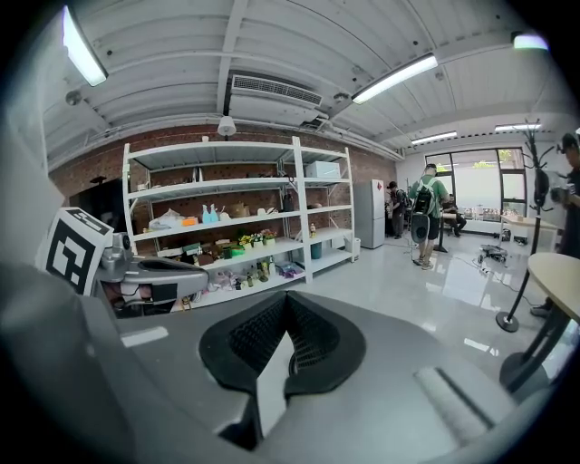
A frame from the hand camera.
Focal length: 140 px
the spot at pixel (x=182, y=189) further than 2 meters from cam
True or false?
False
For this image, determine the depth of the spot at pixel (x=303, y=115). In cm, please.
175 centimeters
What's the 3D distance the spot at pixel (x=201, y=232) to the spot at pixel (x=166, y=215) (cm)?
54 centimeters
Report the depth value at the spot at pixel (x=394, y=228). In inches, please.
124 inches
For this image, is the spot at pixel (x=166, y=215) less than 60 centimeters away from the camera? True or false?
False
